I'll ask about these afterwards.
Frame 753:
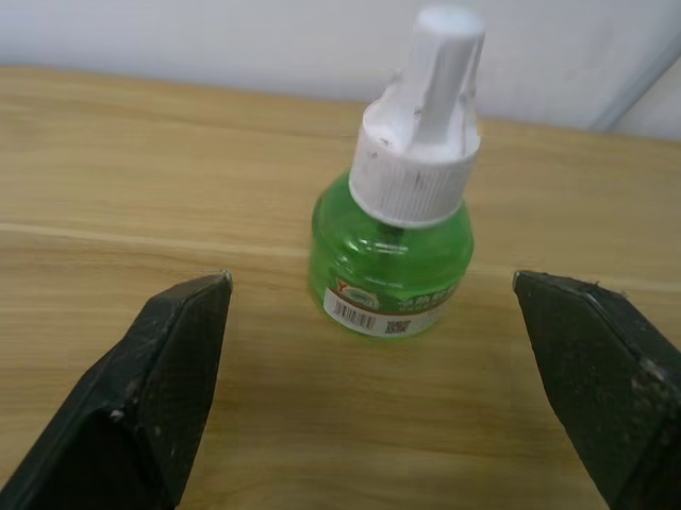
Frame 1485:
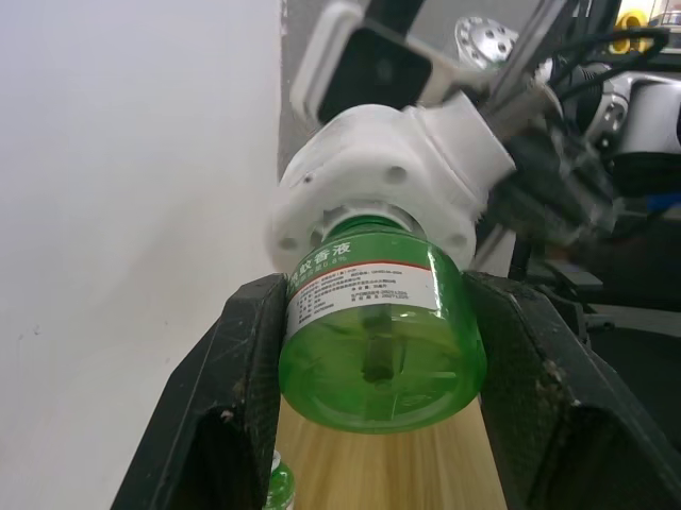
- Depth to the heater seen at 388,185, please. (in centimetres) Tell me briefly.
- 11 centimeters or so.
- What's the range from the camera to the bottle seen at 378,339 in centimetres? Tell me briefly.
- 8 centimeters from the camera.
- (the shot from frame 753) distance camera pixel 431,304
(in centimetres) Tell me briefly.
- Around 12 centimeters.
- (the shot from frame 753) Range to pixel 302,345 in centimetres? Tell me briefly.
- I'd say 13 centimeters.
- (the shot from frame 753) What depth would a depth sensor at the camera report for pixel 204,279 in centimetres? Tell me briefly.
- It's about 10 centimeters away.
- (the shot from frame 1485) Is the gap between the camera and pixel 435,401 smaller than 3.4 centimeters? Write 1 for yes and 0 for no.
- 0
